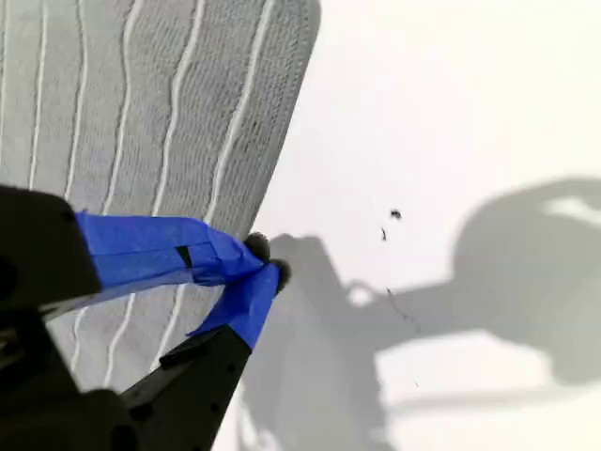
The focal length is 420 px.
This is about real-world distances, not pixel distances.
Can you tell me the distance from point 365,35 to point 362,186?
0.153 ft

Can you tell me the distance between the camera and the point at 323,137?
0.145 meters

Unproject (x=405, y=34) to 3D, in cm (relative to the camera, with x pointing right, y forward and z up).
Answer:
(2.9, 12.4, 5.5)

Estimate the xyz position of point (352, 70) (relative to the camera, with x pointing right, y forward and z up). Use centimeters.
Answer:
(1.6, 13.7, 4.9)

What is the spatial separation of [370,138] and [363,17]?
3.6 centimetres

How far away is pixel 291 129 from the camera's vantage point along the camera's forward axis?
0.149 meters

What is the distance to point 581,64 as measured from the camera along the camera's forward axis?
0.101 metres

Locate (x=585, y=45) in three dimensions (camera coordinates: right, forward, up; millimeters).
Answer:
(66, 99, 42)

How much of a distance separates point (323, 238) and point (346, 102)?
0.157 feet

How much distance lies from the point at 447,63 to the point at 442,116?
0.56 inches

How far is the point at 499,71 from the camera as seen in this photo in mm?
111

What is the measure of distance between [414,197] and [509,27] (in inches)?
2.02

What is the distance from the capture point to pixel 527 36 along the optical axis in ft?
0.347

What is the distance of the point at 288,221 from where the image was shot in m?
0.161

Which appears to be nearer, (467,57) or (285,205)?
(467,57)

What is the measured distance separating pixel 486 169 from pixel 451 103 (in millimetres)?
21

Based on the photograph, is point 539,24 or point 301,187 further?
point 301,187

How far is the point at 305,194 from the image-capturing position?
15.4cm

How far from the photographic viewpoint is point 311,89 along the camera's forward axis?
0.470 ft

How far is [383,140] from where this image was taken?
134mm

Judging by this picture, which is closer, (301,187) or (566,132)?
(566,132)
